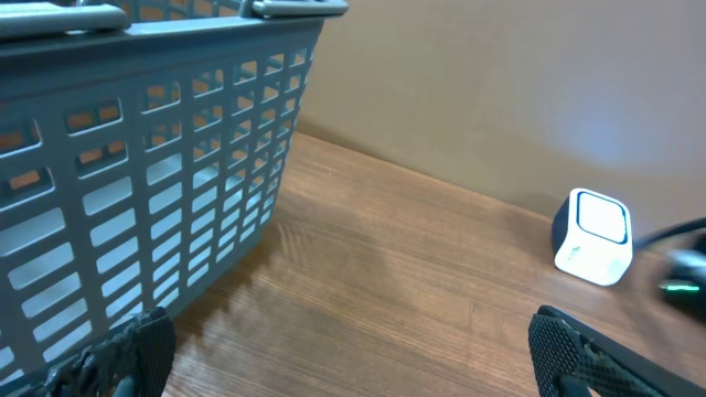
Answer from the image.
What is the depth gap between the gripper fingertips and the grey-blue plastic lattice basket located at (x=150, y=109), along the approach direction only? Round it. Don't use digits.
=> thirteen centimetres
From the wrist cam's point of view, where is the grey-blue plastic lattice basket located at (x=150, y=109) relative to the gripper's aim, horizontally and vertically? Round it. Don't use digits.
=> left by eleven centimetres, then up by three centimetres
